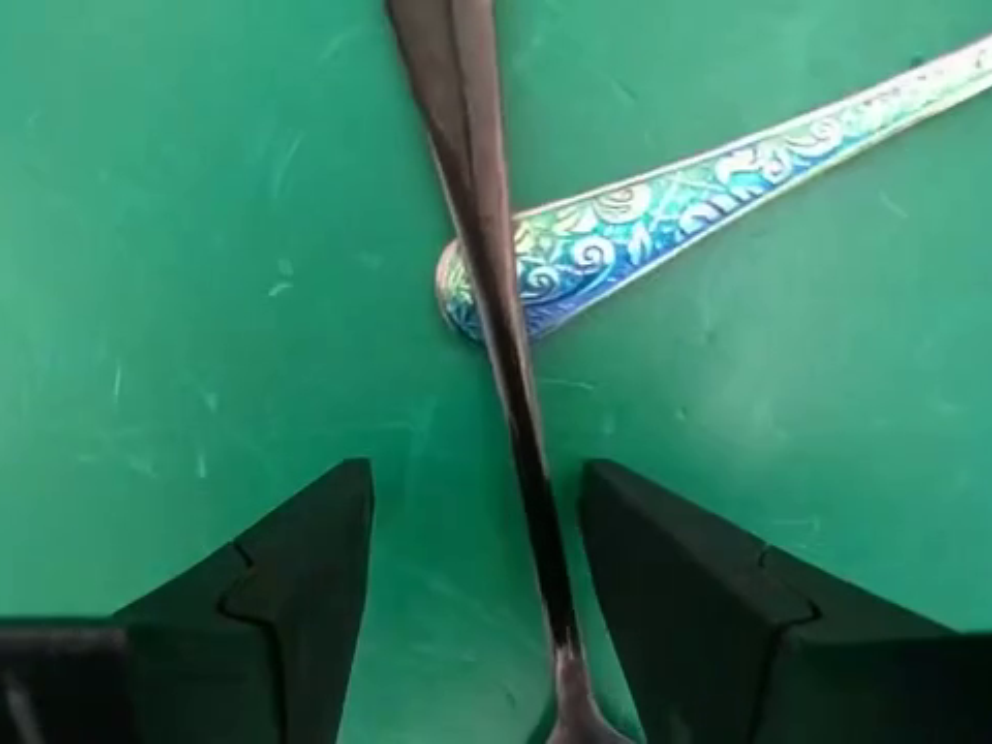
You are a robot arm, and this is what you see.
The forward distance from the fingertips along the gripper's pointing direction to the dark grey metal fork @ column 453, row 63 is 0.019 metres.
The straight-line distance between the gripper tips and the blue iridescent fork @ column 596, row 238 is 0.044 metres.
Getting the TCP in line with the dark grey metal fork @ column 453, row 63 takes 0.004 metres left and 0.065 metres up.
